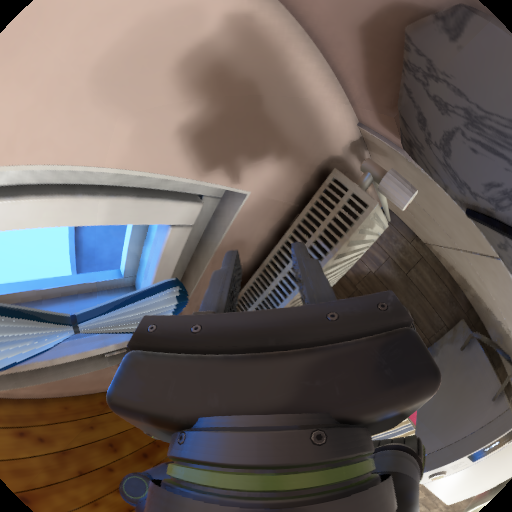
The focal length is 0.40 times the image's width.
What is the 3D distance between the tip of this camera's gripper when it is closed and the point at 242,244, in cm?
19.8

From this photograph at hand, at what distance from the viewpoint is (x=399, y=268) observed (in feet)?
3.415

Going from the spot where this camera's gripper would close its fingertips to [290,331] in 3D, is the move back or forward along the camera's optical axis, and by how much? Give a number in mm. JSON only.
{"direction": "back", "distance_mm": 99}

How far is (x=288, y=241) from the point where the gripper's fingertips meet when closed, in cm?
21.6

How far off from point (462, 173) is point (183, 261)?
1.319 ft

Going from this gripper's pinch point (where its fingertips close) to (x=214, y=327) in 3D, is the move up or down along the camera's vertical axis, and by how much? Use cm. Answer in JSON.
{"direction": "down", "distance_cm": 2.6}

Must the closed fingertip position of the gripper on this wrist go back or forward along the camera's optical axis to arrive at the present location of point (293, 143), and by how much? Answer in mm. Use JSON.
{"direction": "forward", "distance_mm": 76}

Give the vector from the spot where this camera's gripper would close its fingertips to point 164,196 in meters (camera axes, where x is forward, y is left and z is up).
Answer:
(0.056, 0.117, 0.072)

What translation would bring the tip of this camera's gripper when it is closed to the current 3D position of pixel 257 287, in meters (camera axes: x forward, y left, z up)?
(0.253, 0.005, -0.064)

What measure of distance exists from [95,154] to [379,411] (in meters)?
0.208

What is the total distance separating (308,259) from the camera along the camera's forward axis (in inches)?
5.08

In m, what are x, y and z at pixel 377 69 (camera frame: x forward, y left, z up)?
(0.109, -0.114, 0.175)

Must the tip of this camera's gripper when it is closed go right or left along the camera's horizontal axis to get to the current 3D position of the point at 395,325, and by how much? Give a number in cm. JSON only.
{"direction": "right", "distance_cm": 4.0}

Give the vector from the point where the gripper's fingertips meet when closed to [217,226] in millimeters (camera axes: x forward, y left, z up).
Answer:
(143, 67, 46)

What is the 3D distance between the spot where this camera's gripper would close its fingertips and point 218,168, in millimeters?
113

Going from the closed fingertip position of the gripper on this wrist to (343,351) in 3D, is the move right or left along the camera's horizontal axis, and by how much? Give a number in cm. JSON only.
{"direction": "right", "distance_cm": 1.8}

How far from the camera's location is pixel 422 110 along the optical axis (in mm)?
84

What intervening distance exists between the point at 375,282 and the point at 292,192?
111.0 centimetres

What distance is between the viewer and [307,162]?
11.40 inches

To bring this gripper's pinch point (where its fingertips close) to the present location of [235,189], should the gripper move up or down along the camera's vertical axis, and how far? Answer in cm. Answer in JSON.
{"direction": "up", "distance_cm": 8.3}
